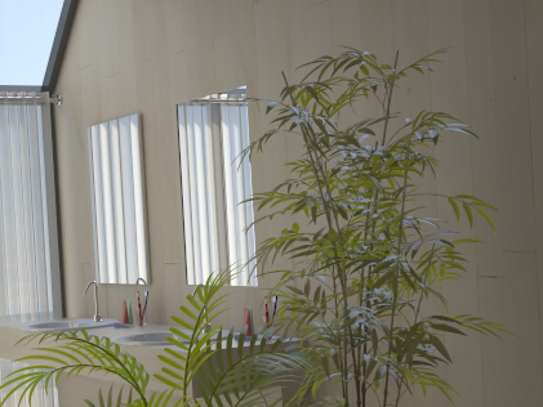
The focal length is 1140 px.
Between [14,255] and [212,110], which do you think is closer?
[212,110]

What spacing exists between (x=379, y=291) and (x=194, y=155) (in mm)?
2137

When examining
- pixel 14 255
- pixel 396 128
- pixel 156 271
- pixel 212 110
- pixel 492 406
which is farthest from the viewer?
pixel 14 255

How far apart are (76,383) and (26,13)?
1117 cm

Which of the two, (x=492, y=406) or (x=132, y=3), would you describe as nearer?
(x=492, y=406)

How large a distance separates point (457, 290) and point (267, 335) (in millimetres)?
878

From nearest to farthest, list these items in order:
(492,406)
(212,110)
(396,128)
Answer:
(492,406) < (396,128) < (212,110)

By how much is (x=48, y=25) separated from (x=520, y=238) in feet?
45.7

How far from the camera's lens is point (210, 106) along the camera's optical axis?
17.0 feet

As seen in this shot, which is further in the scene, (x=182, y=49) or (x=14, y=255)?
(x=14, y=255)

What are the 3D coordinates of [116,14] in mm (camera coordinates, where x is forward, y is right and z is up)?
(5994, -813, 989)

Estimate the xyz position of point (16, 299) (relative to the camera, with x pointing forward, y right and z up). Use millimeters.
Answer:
(6496, -1472, -553)

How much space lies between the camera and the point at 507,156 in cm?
360

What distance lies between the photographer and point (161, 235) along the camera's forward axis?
222 inches

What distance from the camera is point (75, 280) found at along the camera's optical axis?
6624mm

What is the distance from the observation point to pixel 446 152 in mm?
3836

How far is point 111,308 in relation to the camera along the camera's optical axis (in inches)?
244

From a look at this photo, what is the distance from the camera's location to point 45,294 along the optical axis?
21.6 feet

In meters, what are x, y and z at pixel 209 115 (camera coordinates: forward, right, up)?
(5.20, -0.28, 0.40)

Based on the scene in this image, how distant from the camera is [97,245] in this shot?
6.27 m

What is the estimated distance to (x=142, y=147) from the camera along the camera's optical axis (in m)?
5.78

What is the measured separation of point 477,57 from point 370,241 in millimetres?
876

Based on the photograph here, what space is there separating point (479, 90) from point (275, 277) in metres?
1.42
